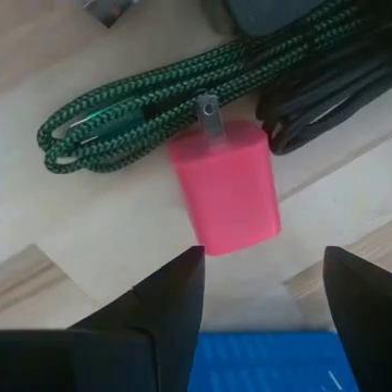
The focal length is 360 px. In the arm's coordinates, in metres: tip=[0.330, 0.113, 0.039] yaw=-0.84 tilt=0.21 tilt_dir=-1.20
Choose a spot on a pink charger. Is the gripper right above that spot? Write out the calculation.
Pink charger: at (224, 191)
Where the gripper would land: (251, 229)
Offset right in the picture ≈ -0.010 m
Offset up in the picture ≈ 0.016 m
Picture right, in the arm's axes = (cos(yaw), sin(yaw)) = (cos(-0.84), sin(-0.84)) = (0.667, -0.745)
Picture up, in the arm's axes = (-sin(yaw), cos(yaw)) = (0.745, 0.667)
Move = offset right × picture right + offset up × picture up = -0.010 × (0.667, -0.745) + 0.016 × (0.745, 0.667) = (0.005, 0.018) m
Target = tip + move = (0.330, 0.113) + (0.005, 0.018) = (0.335, 0.131) m
Length of the move = √(0.005² + 0.018²) = 0.019 m
Lined up (within 0.02 m)? 0.019 < 0.02, so yes
